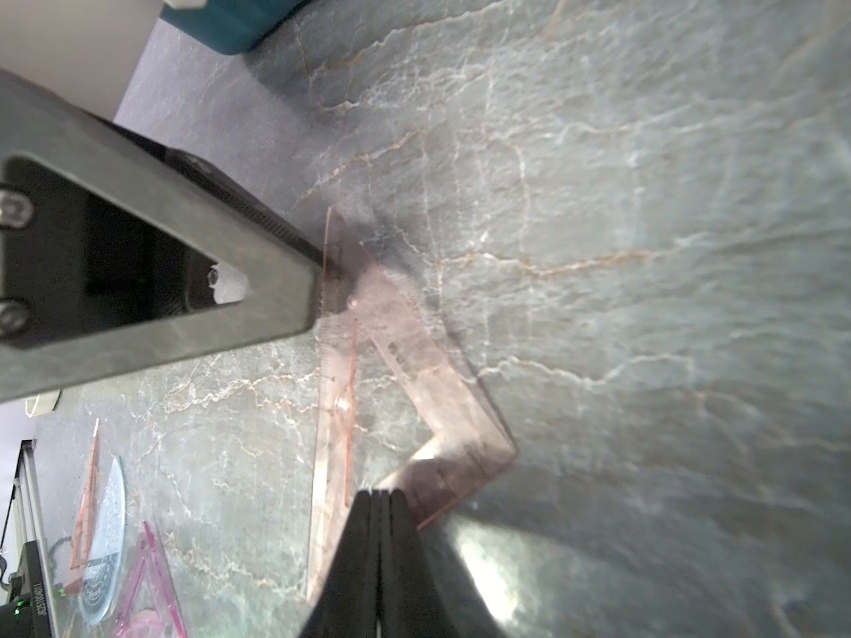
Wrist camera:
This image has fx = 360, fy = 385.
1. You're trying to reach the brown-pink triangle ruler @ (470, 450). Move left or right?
right
